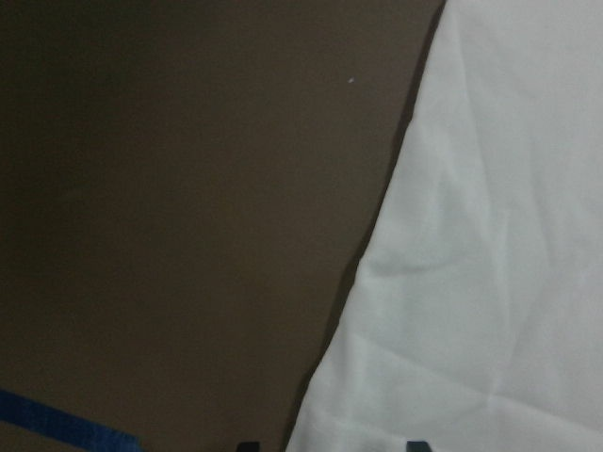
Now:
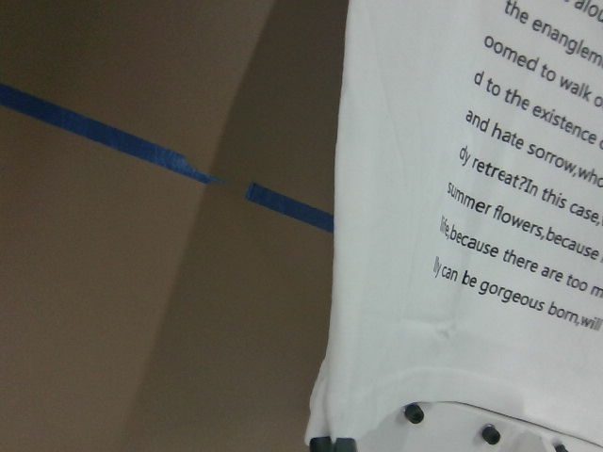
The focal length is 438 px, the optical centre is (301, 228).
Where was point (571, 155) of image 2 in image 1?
out of view
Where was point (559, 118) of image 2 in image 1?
out of view
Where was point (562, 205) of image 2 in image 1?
out of view
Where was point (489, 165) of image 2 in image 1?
out of view
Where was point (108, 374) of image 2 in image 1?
out of view
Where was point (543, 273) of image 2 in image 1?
out of view
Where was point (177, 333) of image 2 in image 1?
out of view
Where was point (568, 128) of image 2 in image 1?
out of view
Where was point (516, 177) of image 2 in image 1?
out of view
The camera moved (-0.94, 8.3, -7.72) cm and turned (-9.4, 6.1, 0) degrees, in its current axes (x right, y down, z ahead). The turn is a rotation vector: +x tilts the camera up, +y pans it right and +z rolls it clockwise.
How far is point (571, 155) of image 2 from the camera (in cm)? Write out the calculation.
Match in image 1: out of view, so can't triangulate
Depth by eye ≈ 25.6 cm
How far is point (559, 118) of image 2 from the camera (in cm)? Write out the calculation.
Match in image 1: out of view, so can't triangulate
Depth by eye ≈ 25.1 cm
